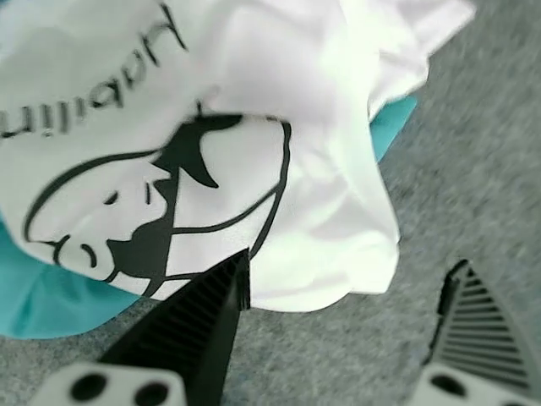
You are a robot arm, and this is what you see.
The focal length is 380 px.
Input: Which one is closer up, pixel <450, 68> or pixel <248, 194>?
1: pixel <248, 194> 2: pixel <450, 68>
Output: 1
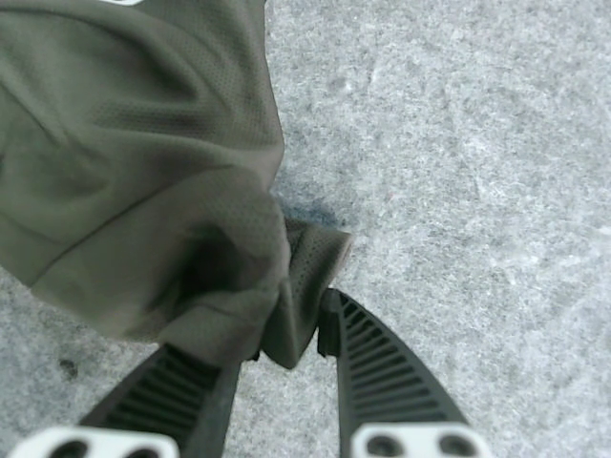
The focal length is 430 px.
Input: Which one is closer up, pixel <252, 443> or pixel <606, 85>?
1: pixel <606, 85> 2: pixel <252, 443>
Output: 2
